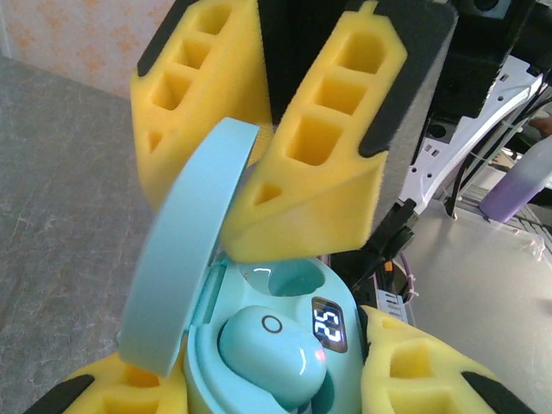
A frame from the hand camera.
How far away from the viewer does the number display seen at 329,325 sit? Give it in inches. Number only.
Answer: 3.0
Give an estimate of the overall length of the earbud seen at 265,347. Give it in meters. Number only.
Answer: 0.020
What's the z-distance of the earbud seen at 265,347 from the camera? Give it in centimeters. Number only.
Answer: 6.0
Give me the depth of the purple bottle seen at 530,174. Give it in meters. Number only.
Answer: 0.702
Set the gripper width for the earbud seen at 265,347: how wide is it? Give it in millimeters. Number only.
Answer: 14
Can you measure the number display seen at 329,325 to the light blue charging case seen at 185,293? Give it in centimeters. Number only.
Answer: 3.8
